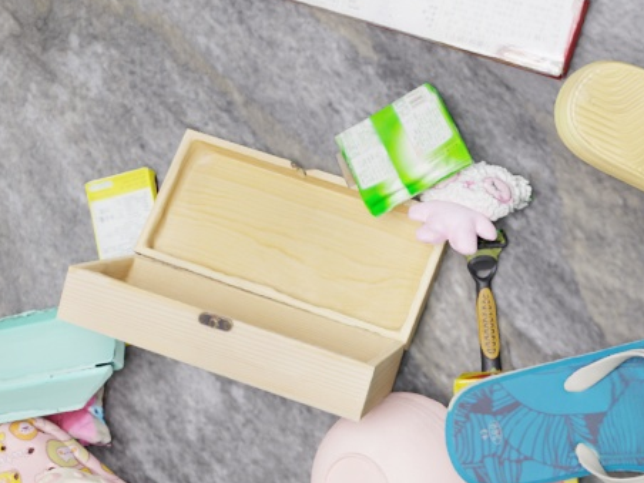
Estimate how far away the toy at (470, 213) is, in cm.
105.5
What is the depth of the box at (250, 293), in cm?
105.8
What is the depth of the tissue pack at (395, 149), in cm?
107.2
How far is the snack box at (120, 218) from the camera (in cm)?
115.3
